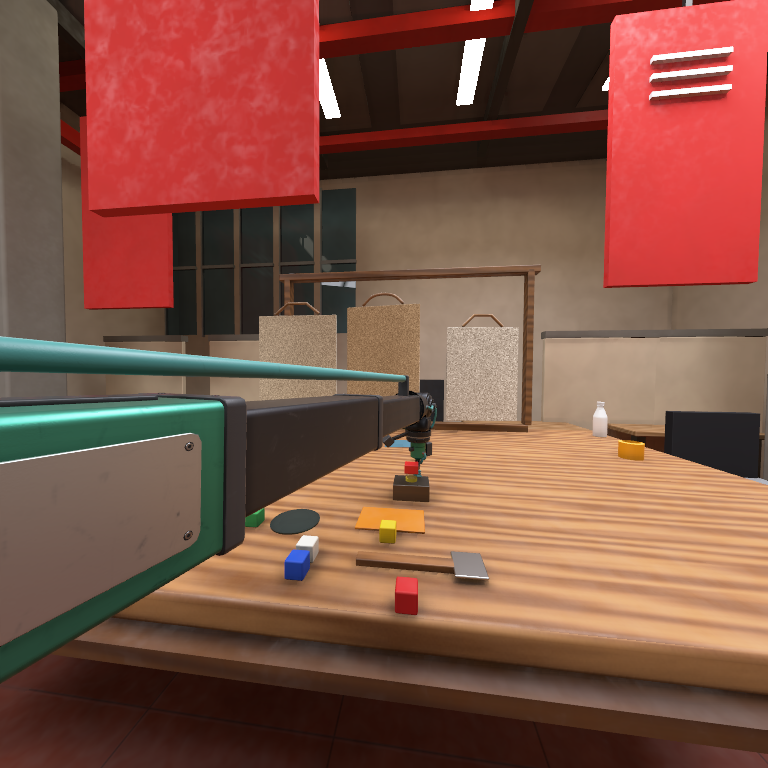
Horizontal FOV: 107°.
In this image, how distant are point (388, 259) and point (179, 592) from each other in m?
4.321

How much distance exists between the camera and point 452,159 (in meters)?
3.805

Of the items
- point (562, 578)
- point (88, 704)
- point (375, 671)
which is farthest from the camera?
point (88, 704)

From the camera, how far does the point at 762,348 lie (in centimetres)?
227.5

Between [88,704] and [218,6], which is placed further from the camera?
[88,704]

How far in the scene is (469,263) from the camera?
13.153ft

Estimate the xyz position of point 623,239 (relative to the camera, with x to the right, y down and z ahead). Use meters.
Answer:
(1.274, -0.769, 1.492)

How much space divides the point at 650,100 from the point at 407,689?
254.6cm

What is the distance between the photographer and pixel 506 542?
52.1cm

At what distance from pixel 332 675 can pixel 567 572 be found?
37.1 centimetres

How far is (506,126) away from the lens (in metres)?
2.966

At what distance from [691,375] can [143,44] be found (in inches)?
146.12

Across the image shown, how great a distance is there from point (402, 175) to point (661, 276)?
12.410ft

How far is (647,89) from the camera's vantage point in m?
1.459

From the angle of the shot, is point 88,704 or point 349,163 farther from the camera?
point 349,163

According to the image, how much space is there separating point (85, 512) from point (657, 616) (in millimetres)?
589

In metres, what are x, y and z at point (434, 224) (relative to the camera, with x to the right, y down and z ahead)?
(0.729, -2.303, 4.050)

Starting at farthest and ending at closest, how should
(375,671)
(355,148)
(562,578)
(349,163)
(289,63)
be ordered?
(349,163) > (355,148) > (289,63) > (562,578) > (375,671)

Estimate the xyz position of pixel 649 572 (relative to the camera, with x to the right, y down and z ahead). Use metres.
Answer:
(0.420, 0.298, 0.443)

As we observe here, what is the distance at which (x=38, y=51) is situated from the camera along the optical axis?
80.54 inches

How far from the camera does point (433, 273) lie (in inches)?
62.60

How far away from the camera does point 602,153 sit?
3687mm

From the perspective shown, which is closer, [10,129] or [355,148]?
[10,129]
